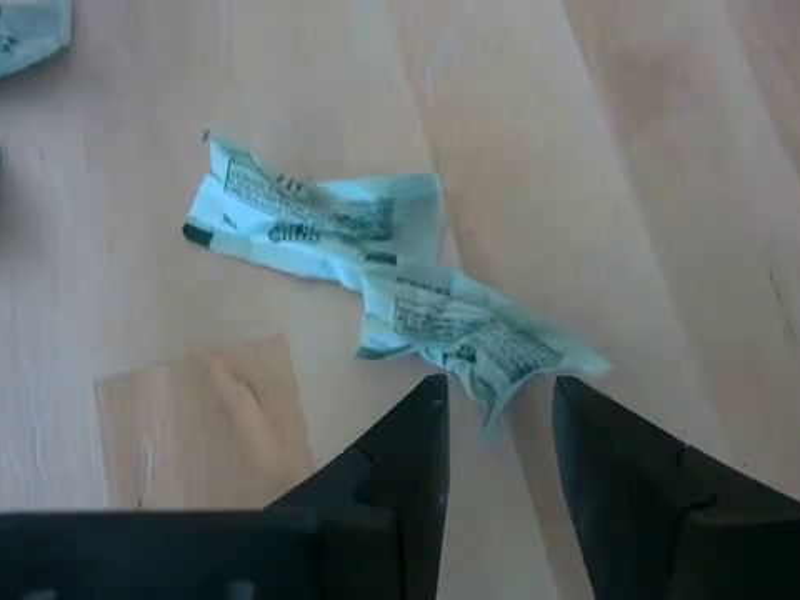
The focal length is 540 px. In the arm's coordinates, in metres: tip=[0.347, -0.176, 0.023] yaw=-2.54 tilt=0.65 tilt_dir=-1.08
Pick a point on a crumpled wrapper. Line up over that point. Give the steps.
Crumpled wrapper: at (467, 334)
Going straight down, the gripper lands at: (503, 400)
Gap right in the picture ≈ -0.008 m
Gap up in the picture ≈ 0.014 m
Picture right, in the arm's axes = (cos(yaw), sin(yaw)) = (cos(-2.54), sin(-2.54)) = (-0.824, -0.566)
Picture up, in the arm's axes = (-sin(yaw), cos(yaw)) = (0.566, -0.824)
Move = gap right × picture right + gap up × picture up = -0.008 × (-0.824, -0.566) + 0.014 × (0.566, -0.824) = (0.015, -0.007) m
Goal = tip + move = (0.347, -0.176) + (0.015, -0.007) = (0.362, -0.183) m
Distance to move = √(0.015² + (-0.007)²) = 0.017 m
Lined up to begin with (within 0.02 m)? 0.017 < 0.02, so yes
